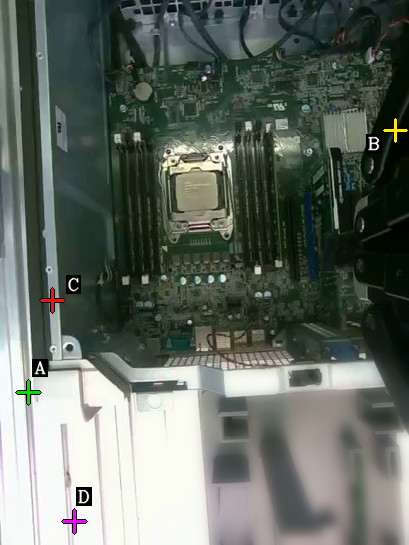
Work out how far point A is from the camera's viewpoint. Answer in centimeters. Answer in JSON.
{"answer_cm": 38}
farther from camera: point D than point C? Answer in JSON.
{"answer": true}
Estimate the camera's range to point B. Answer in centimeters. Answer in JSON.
{"answer_cm": 10}
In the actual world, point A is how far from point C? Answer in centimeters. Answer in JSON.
{"answer_cm": 23}
